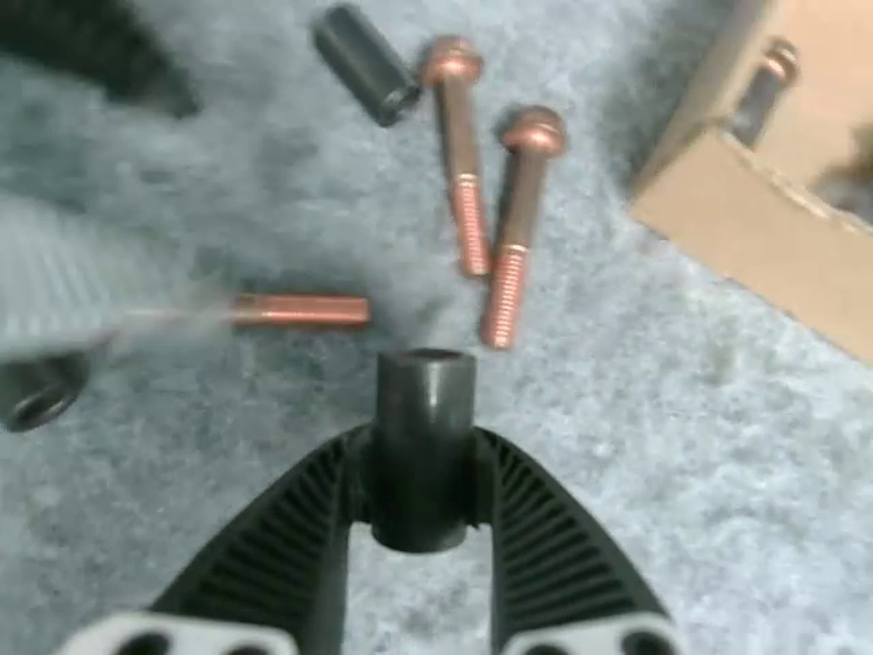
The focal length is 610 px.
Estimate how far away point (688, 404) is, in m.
0.179
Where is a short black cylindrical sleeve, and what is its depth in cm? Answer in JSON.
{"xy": [424, 411], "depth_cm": 10.7}
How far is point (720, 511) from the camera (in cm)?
17.1
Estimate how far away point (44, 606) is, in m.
0.138
